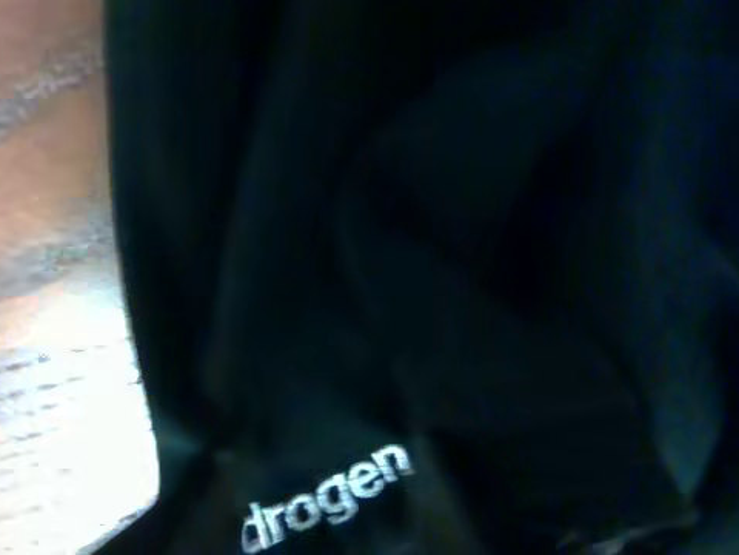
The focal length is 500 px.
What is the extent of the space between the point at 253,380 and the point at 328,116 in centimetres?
5.1

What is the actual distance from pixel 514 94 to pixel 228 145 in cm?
5.0

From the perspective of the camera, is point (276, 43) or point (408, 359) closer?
point (276, 43)

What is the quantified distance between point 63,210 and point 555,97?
88 millimetres

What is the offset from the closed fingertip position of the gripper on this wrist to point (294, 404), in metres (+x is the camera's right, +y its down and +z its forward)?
(-0.007, -0.010, 0.003)

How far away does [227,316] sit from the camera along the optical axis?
0.092m

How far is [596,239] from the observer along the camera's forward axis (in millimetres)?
100

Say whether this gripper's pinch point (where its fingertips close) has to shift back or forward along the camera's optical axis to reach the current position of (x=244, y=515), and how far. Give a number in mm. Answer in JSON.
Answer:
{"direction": "back", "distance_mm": 26}

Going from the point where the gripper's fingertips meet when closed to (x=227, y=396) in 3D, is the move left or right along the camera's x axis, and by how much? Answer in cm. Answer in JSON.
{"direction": "left", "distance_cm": 2.0}

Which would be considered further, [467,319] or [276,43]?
[467,319]

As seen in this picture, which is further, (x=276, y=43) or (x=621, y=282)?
(x=621, y=282)

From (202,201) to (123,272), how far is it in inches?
0.78

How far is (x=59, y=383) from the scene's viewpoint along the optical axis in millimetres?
92

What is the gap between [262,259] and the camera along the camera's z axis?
9.0 cm

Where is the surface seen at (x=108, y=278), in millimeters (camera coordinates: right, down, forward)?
(-48, 0, 88)

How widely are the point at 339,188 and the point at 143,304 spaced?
0.138ft

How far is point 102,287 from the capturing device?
0.088m

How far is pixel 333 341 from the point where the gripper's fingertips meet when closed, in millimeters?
22

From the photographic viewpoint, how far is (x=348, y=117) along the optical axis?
0.085 m

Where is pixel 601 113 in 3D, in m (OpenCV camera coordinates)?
(0.041, -0.029, 0.093)

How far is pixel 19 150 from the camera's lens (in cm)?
7.8

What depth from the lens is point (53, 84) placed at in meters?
0.076

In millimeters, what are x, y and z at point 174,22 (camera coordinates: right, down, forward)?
(-31, -40, 75)

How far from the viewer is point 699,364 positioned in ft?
0.368

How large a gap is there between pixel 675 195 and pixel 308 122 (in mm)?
71
